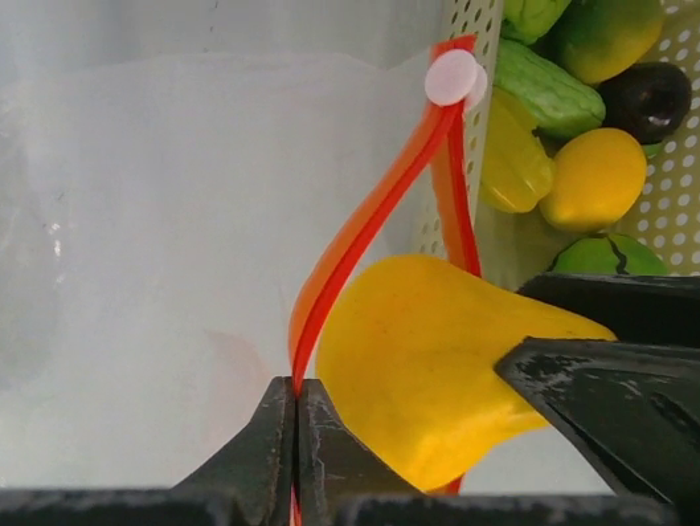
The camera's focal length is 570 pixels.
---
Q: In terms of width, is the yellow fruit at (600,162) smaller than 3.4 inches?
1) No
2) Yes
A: 2
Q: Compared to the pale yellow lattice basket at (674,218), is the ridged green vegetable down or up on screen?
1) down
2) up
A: 2
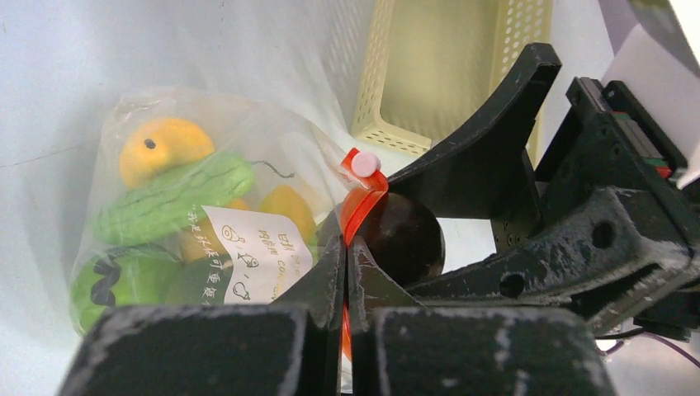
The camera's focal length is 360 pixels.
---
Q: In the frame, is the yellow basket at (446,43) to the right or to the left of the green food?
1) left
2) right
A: 2
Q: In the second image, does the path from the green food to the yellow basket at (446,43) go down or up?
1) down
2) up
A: 2
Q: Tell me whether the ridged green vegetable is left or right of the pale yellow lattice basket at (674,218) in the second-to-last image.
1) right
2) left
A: 2
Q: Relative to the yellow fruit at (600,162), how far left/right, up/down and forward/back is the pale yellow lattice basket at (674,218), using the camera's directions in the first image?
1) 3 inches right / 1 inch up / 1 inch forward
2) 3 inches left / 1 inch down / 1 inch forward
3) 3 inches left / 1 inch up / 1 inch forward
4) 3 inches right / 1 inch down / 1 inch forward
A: 4
